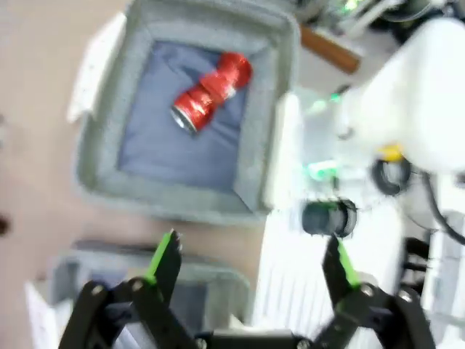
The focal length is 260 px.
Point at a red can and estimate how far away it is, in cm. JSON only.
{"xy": [192, 110], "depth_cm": 32.2}
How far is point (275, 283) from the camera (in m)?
0.527
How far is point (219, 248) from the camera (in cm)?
36.6
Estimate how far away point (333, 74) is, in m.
1.566
